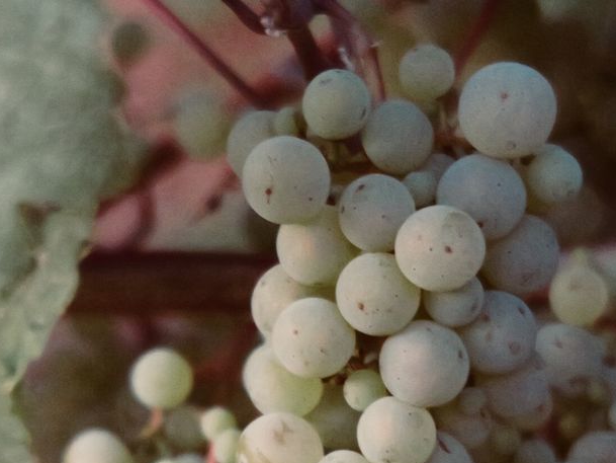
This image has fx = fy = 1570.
Looking at this photo, what's the depth of the grape bunch?
A. 21.3 centimeters
B. 43.1 centimeters
A
From the viewpoint of this shot, is the grape at (507, 110) under 40 centimeters away?
A. No
B. Yes
B
Could you tell me how far apart the grape at (507, 110) and the grape bunch at (400, 442) really are?
A. 4.7 centimeters
B. 2.2 centimeters
A
What distance separates point (228, 274) from point (5, 229)?
A. 7.4 centimeters
B. 5.0 centimeters
B
I want to know how far point (5, 229) is from the camera.
A. 14.5 centimeters
B. 5.3 centimeters
C. 23.8 centimeters
D. 8.8 centimeters
C
